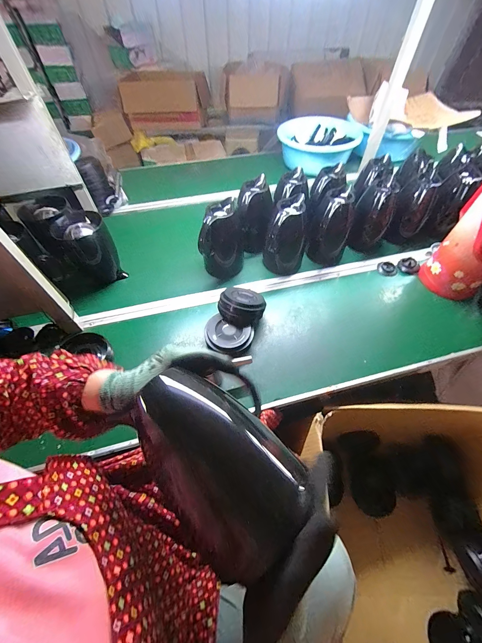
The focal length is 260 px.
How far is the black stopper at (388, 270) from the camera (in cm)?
82.4
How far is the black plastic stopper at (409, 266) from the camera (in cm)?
81.8
